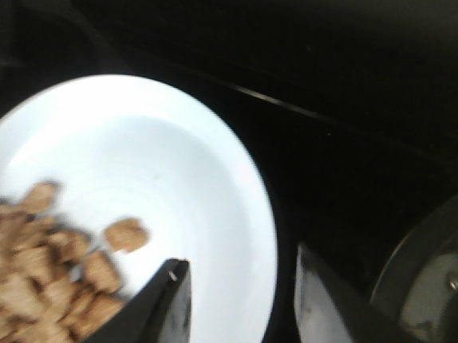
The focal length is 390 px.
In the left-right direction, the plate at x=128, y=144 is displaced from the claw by 6.2 centimetres left.
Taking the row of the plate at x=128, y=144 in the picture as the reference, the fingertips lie below it.
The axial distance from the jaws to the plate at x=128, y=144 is 11.4 centimetres.
